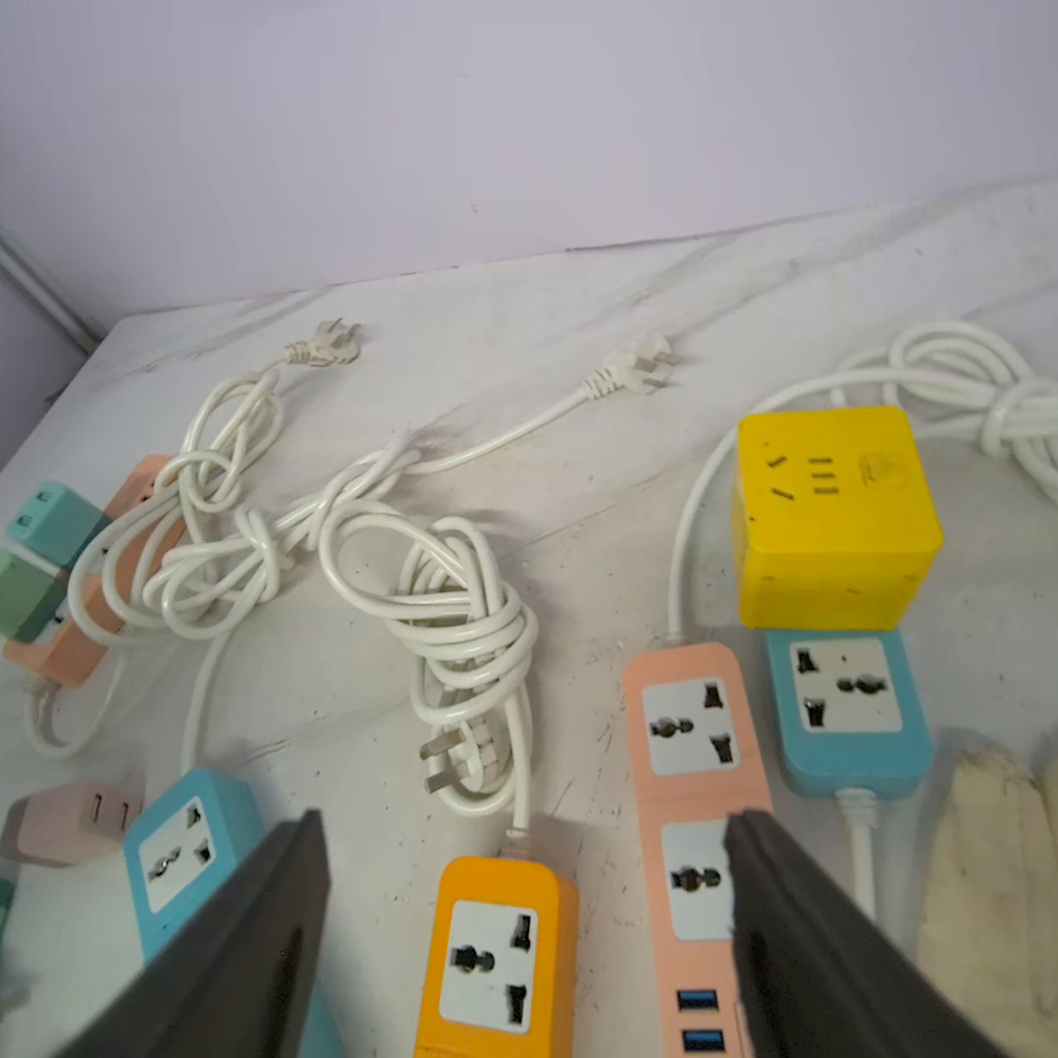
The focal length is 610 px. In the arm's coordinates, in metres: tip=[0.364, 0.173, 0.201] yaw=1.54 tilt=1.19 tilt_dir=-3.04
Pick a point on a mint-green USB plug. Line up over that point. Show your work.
Mint-green USB plug: pixel (10, 597)
Going straight down, the gripper lands at: (658, 961)
Offset right in the image ≈ -0.371 m
Offset up in the image ≈ 0.177 m
Image right, in the arm's axes = (cos(yaw), sin(yaw)) = (cos(1.54), sin(1.54)) = (0.031, 1.000)
Image up, in the arm's axes = (-sin(yaw), cos(yaw)) = (-1.000, 0.031)
Move = offset right × image right + offset up × image up = -0.371 × (0.031, 1.000) + 0.177 × (-1.000, 0.031) = (-0.189, -0.366) m
Target = tip + move = (0.364, 0.173) + (-0.189, -0.366) = (0.175, -0.193) m
Length of the move = √((-0.189)² + (-0.366)²) = 0.412 m
Lined up already (within 0.02 m)? 0.412 ≥ 0.02, so no
